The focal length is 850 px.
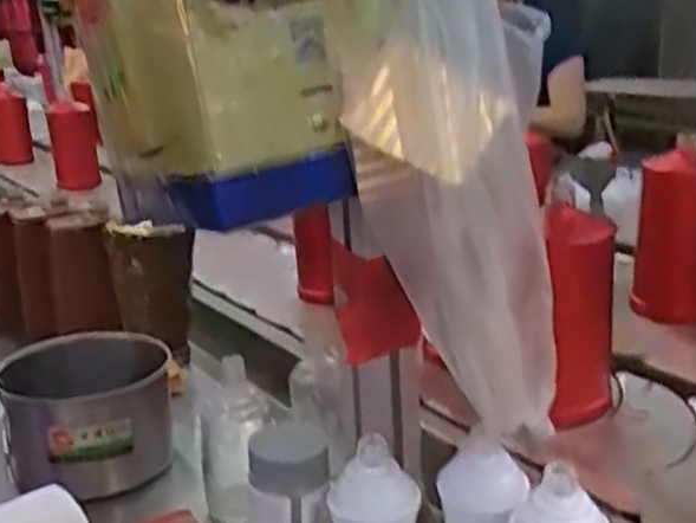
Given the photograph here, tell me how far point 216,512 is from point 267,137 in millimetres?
353

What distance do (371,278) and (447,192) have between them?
0.105m

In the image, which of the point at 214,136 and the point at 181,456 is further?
the point at 181,456

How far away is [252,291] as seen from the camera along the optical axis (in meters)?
1.121

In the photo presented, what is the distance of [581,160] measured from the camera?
2101mm

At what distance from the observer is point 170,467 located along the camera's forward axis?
716 millimetres

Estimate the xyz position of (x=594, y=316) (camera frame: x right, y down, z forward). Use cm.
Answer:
(20.0, 4.4, 68.4)

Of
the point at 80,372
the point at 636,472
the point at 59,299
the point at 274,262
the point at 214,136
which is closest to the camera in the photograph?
the point at 214,136

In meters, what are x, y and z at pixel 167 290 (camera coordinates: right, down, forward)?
(-0.191, 0.030, 0.898)

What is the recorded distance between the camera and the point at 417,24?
1.477 ft

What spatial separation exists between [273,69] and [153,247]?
500 millimetres

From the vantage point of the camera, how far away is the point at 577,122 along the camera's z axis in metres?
2.038

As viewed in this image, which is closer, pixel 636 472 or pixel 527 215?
pixel 527 215

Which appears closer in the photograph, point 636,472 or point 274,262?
point 636,472

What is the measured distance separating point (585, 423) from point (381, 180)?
0.355m

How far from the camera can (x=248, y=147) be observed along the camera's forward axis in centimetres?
42.7

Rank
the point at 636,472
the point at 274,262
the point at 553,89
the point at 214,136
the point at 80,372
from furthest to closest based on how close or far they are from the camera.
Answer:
1. the point at 553,89
2. the point at 274,262
3. the point at 80,372
4. the point at 636,472
5. the point at 214,136

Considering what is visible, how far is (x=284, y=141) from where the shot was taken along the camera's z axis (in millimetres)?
427

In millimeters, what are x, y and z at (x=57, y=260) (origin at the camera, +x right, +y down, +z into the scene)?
(-315, -1, 926)

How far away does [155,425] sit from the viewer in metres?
0.672

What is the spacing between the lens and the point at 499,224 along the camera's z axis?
44.2 centimetres

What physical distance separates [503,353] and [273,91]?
184 millimetres

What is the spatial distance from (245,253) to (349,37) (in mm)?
653
